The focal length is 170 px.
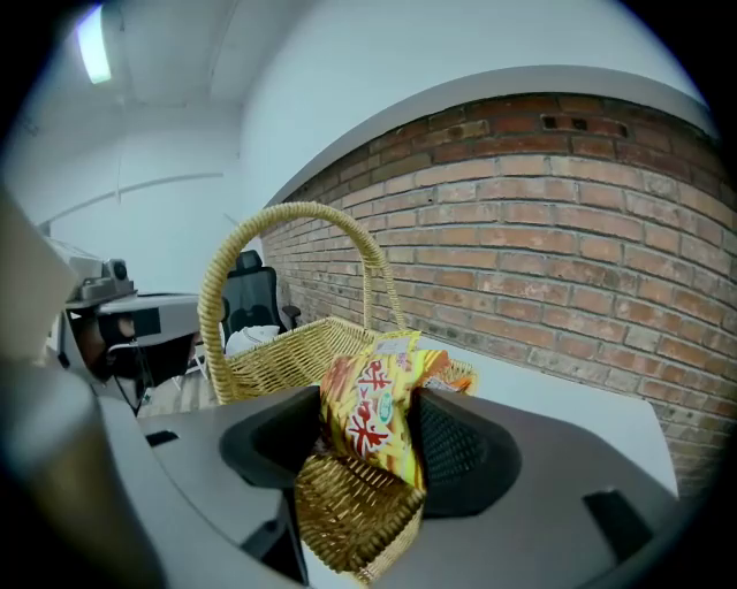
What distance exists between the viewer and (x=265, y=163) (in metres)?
0.876

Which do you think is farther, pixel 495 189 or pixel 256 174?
pixel 256 174

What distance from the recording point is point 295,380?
17.6 cm

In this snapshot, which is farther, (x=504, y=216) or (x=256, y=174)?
(x=256, y=174)

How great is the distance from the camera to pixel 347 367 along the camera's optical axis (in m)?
0.096

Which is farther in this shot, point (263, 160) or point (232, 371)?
point (263, 160)

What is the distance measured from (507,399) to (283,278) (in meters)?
1.625

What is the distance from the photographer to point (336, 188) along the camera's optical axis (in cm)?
69.4

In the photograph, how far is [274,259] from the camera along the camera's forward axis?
1524 millimetres

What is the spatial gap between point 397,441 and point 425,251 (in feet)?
1.720

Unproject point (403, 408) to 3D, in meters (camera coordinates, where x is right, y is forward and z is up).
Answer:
(0.018, 0.073, -0.048)

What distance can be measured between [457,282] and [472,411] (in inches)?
18.77

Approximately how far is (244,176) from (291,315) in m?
1.589

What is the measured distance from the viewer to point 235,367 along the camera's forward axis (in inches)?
5.80

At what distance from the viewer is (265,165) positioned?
87.7 centimetres

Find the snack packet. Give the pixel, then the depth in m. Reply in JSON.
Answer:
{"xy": [374, 404], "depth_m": 0.076}

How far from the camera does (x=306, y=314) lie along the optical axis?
127.8 centimetres

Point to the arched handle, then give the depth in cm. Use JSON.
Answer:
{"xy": [289, 215], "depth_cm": 8.7}

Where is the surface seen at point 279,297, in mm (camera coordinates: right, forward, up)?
(-885, 1692, 82)
